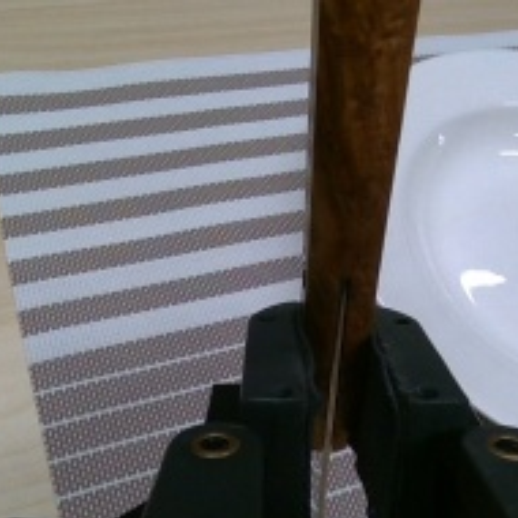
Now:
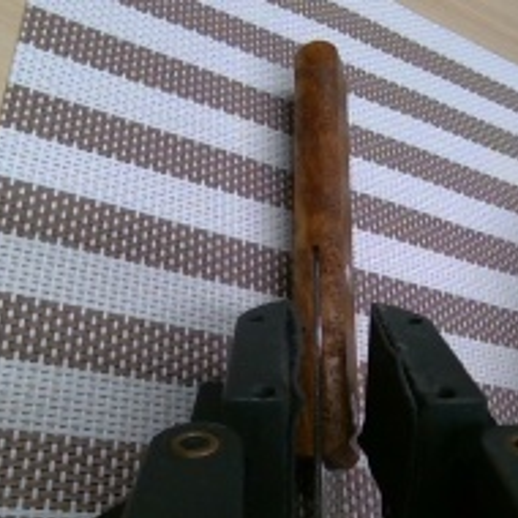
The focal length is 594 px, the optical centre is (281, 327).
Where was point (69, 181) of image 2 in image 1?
[43, 249]
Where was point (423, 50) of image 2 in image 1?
[215, 78]
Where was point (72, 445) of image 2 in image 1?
[87, 355]
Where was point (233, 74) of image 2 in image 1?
[103, 157]
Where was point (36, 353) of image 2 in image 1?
[58, 325]
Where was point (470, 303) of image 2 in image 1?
[276, 217]
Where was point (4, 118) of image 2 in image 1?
[4, 235]
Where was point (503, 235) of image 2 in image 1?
[292, 168]
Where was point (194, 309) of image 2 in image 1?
[121, 281]
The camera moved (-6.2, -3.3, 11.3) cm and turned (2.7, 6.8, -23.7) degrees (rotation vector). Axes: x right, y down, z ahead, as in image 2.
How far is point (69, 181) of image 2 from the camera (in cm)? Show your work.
Same point in image 1: (43, 249)
Lens distortion: small
With the camera's turn undone = (43, 249) rotated by (-2.7, -6.8, 23.7) degrees = (11, 166)
Disparity in x = 11 - 69 = -58 px
Pixels from centre = 11 - 281 = -270 px
Depth = (focal length × move right - pixels from centre × move ahead) / disparity = (594 × (-6.2) - (-270) × 11.3) / (-58) = (-3682.8 - (-3051)) / (-58) = -631.8 / (-58) = 10.9 cm
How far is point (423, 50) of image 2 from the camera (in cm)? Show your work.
Same point in image 1: (215, 78)
Lens distortion: small
With the camera's turn undone = (215, 78) rotated by (-2.7, -6.8, 23.7) degrees = (246, 88)
Disparity in x = 246 - 423 = -177 px
Pixels from centre = 246 - 281 = -35 px
Depth = (focal length × move right - pixels from centre × move ahead) / disparity = (594 × (-6.2) - (-35) × 11.3) / (-177) = (-3682.8 - (-395.5)) / (-177) = -3287.3 / (-177) = 18.6 cm
